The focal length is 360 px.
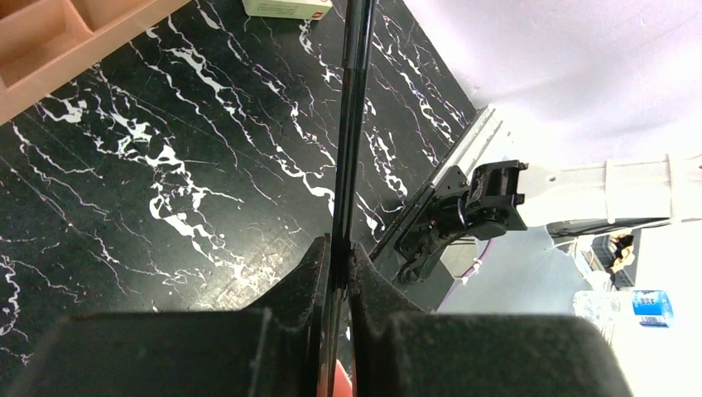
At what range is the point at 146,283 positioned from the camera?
32.3 centimetres

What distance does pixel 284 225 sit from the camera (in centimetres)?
41.1

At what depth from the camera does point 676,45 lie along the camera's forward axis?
482 millimetres

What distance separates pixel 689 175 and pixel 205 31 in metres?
0.509

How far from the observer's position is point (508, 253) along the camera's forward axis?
2.078 feet

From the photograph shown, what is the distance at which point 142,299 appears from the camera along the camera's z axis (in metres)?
0.319

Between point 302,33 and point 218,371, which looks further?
point 302,33

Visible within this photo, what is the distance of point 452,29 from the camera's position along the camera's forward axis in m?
0.630

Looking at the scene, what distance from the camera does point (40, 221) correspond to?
0.291 metres

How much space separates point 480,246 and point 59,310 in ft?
1.810

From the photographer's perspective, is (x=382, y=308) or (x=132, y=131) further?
(x=132, y=131)

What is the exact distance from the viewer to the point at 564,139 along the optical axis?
654mm

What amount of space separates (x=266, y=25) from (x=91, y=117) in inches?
9.25

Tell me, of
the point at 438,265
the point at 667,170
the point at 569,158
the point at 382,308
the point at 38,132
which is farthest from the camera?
the point at 569,158

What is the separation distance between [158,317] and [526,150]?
2.585ft

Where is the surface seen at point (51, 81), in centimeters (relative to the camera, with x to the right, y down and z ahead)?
(-25.1, -10.3, 30.3)

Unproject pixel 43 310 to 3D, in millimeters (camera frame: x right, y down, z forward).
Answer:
(-239, 86, 280)
